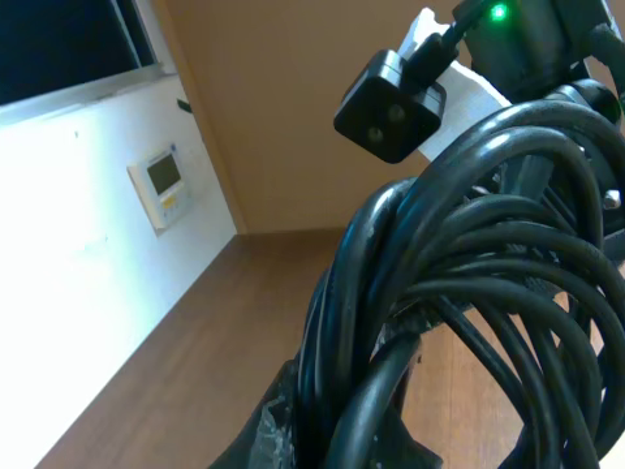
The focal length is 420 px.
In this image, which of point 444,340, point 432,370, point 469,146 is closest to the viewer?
point 469,146

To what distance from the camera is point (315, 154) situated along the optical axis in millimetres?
872

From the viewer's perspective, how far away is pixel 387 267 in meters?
0.077

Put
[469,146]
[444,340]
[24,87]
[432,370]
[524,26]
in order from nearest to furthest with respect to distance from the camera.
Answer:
[469,146] < [524,26] < [432,370] < [444,340] < [24,87]

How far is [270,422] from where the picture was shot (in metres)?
0.066

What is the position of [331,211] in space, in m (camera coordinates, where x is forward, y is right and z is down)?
(0.924, 0.043, -0.050)

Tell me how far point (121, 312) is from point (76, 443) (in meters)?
0.195

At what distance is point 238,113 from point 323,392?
0.870 meters

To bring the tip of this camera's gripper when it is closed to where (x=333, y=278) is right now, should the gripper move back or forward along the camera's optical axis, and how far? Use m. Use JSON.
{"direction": "back", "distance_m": 0.017}

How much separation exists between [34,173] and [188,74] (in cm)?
40.3

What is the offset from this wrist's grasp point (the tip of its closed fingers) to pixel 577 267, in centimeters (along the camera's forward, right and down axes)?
(0.8, 6.3, -2.6)

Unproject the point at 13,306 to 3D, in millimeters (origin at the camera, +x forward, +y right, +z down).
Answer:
(531, -363, 88)

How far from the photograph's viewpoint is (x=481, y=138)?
8.5 centimetres

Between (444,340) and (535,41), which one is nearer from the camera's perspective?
(535,41)

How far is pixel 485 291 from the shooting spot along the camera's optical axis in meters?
0.091

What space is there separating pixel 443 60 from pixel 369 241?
0.136 m

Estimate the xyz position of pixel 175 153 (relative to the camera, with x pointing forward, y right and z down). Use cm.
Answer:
(81.6, -25.9, -15.4)

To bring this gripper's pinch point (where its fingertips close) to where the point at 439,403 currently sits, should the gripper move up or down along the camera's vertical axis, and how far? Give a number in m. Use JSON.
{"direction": "down", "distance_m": 0.158}

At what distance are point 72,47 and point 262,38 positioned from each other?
0.313 m

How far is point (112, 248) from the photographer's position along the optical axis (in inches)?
26.64

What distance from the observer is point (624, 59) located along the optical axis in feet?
0.646

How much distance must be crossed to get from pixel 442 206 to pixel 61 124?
674 mm

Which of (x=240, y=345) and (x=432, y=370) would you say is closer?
(x=432, y=370)

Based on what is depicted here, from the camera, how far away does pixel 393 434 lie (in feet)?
0.205

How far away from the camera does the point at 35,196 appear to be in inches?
22.44

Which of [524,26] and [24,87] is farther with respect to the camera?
[24,87]

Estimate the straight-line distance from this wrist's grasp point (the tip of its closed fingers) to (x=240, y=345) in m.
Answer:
0.579
